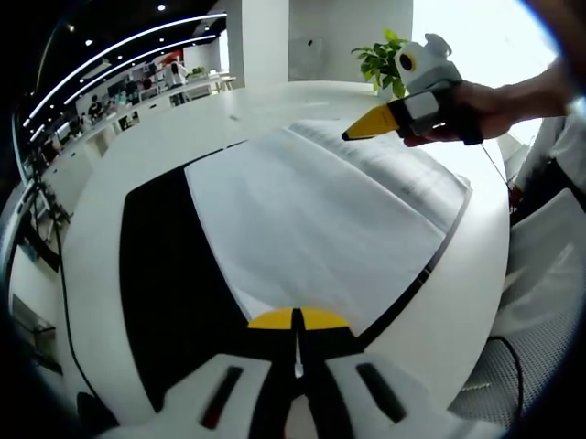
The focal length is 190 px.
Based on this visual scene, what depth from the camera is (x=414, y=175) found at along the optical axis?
0.224 metres

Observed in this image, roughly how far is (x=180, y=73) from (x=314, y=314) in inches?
190.02

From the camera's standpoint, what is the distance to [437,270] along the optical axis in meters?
0.139

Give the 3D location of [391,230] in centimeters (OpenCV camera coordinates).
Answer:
(8.9, 1.0, 16.4)

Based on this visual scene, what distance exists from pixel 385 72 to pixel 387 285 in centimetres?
86.9

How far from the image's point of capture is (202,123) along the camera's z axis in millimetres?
407

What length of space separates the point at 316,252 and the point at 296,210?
5.0 cm

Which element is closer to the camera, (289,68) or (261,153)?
(261,153)

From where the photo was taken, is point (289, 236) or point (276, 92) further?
point (276, 92)

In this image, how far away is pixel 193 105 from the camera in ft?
2.050

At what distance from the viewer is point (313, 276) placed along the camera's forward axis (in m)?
0.139

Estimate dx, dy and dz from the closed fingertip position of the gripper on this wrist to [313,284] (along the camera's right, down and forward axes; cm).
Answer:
(0.9, -1.1, 1.9)

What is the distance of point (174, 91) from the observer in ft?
5.496

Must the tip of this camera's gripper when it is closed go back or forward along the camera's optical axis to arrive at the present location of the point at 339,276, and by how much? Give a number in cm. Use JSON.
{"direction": "forward", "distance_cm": 2.2}

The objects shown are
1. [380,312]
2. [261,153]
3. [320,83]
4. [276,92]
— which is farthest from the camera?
[320,83]

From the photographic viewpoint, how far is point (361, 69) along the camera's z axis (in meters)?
0.678

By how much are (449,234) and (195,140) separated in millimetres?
447

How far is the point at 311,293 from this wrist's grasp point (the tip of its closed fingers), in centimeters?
1.8

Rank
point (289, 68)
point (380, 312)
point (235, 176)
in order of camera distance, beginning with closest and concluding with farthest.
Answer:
point (380, 312) < point (235, 176) < point (289, 68)

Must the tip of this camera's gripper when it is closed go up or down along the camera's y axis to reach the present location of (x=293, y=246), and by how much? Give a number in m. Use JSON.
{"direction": "up", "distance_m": 0.036}

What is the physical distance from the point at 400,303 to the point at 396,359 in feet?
0.147

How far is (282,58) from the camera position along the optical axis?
2.136 meters

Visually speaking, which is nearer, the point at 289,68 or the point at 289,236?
the point at 289,236

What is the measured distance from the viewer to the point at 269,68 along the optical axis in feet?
7.104

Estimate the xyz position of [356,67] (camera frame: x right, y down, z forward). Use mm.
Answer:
(860, -2161, 2004)

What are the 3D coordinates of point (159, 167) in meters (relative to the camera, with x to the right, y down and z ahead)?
(-0.235, -0.089, 0.264)

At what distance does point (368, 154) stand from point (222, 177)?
20.3 centimetres
